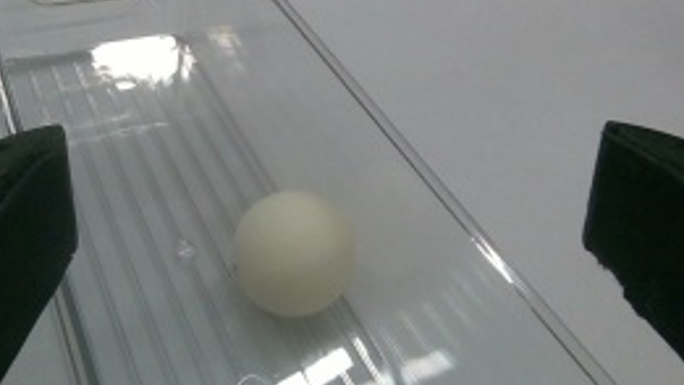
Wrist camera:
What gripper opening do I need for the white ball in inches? Roughly 1.5 in
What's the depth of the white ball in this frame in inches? Roughly 7.0 in
